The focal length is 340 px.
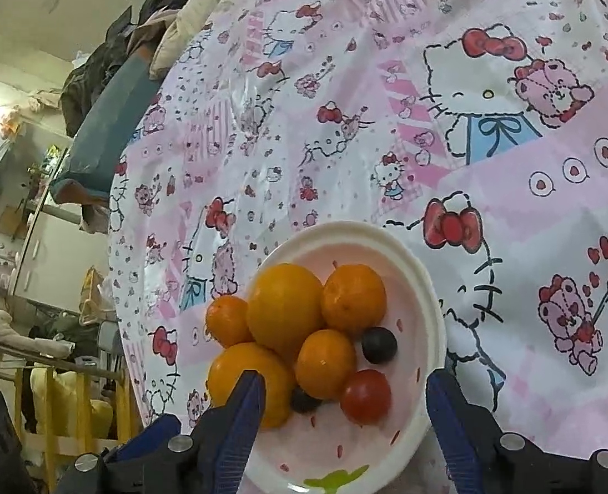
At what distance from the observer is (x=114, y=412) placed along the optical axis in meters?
1.53

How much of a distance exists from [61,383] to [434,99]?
2053 mm

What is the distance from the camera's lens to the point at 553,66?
15.7cm

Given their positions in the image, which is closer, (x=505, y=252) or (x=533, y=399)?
(x=533, y=399)

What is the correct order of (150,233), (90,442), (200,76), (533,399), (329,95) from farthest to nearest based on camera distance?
(90,442)
(200,76)
(150,233)
(329,95)
(533,399)

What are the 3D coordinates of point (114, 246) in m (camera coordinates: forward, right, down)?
(0.497, -0.308, -0.010)

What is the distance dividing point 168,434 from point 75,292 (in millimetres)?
2476

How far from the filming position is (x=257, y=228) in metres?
0.32

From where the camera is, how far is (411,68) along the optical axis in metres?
0.26

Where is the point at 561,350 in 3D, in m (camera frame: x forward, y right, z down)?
(0.127, 0.125, 0.047)

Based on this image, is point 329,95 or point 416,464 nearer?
point 416,464

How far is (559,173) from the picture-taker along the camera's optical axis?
144 millimetres

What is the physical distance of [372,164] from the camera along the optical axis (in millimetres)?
252

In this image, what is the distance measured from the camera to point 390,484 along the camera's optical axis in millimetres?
160

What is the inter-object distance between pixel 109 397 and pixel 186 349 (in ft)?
6.46

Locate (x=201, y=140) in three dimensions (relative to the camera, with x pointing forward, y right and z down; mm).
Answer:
(476, -153, -160)

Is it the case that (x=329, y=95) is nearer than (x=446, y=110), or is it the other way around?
(x=446, y=110)

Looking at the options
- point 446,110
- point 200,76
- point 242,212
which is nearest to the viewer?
point 446,110

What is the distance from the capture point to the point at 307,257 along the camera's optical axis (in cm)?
26.1

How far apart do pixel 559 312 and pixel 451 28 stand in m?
0.25

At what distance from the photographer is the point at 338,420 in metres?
0.20

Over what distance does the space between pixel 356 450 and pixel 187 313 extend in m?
0.24

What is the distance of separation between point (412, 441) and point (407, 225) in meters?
0.13
